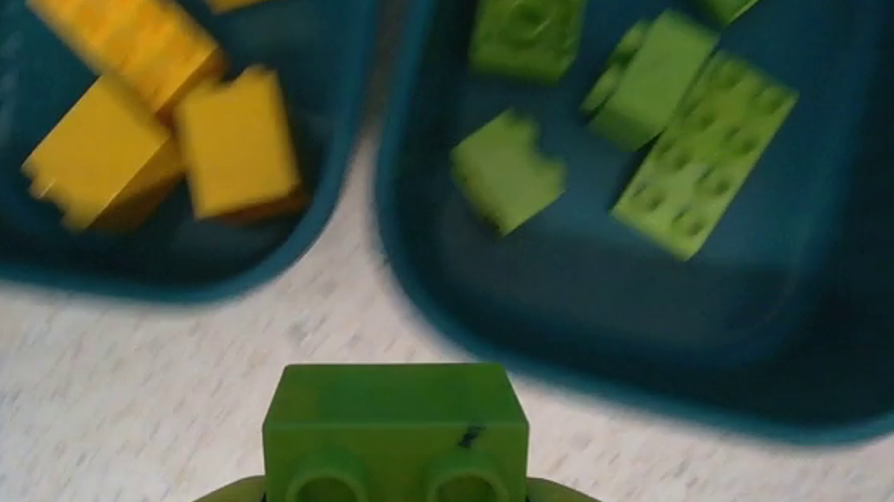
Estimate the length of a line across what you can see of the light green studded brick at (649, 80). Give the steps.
Actual size ≈ 2.8 cm
Edge pixels: (611, 56), (682, 100)
Apparent size = sqrt((682 - 611)^2 + (100 - 56)^2) = 84 px
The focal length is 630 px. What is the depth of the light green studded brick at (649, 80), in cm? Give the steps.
Depth = focal length * actual size / apparent size = 630 * 2.8 / 84 = 21.0 cm
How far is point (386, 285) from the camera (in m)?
0.233
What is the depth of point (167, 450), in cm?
23.8
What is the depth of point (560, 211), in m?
0.225
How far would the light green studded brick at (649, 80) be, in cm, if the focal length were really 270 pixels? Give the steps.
Depth = focal length * actual size / apparent size = 270 * 2.8 / 84 = 9.0 cm
